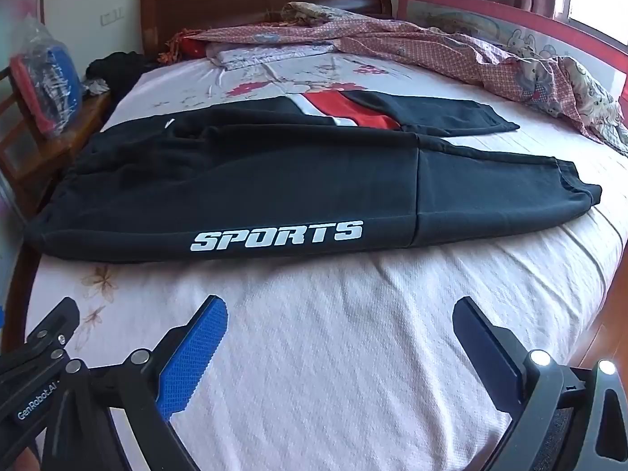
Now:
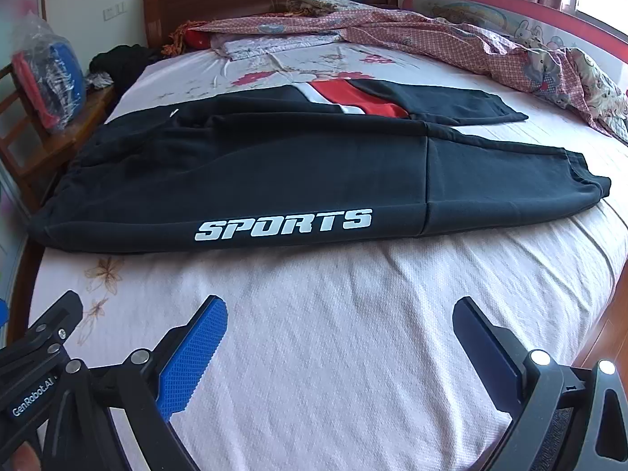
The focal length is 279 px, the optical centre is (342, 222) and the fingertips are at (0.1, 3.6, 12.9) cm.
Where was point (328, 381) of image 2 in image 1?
[321, 388]
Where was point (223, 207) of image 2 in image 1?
[218, 218]
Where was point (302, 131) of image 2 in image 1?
[295, 143]
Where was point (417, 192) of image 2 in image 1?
[408, 204]
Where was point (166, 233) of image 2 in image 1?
[161, 243]
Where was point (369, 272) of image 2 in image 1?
[360, 282]
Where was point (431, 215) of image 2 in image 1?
[420, 227]
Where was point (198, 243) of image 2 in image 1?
[193, 253]
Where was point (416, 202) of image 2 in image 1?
[407, 214]
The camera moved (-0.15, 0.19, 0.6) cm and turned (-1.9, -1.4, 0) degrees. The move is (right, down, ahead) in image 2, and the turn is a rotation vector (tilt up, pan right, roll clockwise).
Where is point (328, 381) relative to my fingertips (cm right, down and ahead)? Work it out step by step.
In image 1: (321, 388)
Lens distortion: too large to triangulate
Depth by eye ≈ 15.4 cm
Right of the camera ≈ -0.8 cm
Down from the camera ≈ 10.0 cm
From the fingertips = (right, down, depth) - fingertips = (-0.8, 10.0, 15.4) - (0.1, 3.6, 12.9) = (-0.9, 6.4, 2.5) cm
Would closing now pinch that exact spot? no
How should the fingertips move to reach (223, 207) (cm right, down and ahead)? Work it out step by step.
In image 1: (218, 218)
Lens distortion: small
With the camera's turn undone = (218, 218) rotated by (1.9, 1.4, 0) degrees = (226, 209)
Parallax in x = 226 - 223 = 3 px, too small to triangulate
Depth by eye ≈ 24.8 cm
Right of the camera ≈ -11.3 cm
Down from the camera ≈ -1.5 cm
From the fingertips = (right, down, depth) - fingertips = (-11.3, -1.5, 24.8) - (0.1, 3.6, 12.9) = (-11.4, -5.1, 11.9) cm
Would closing now pinch that exact spot? no
